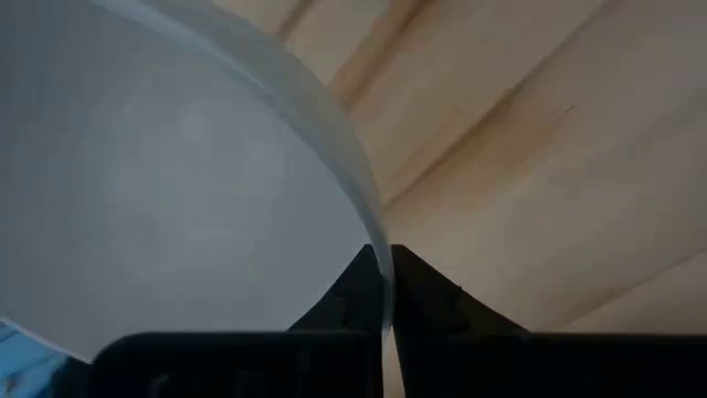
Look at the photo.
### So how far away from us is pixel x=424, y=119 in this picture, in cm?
23.5 cm

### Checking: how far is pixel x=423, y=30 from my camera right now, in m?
0.223 m

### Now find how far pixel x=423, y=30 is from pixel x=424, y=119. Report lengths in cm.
5.5 cm

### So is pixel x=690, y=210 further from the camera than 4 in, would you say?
yes

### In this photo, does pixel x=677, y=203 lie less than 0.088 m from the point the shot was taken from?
no

